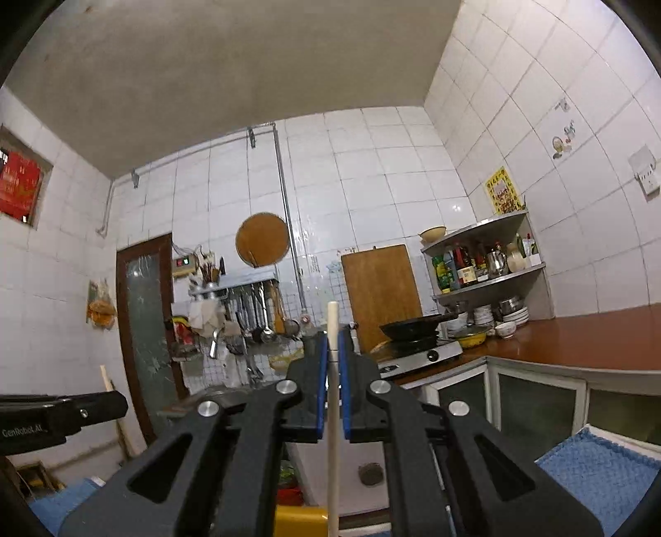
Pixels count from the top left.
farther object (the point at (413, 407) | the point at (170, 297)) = point at (170, 297)
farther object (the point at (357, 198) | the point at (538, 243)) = point at (357, 198)
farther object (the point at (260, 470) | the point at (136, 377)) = point at (136, 377)
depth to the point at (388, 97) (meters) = 1.77
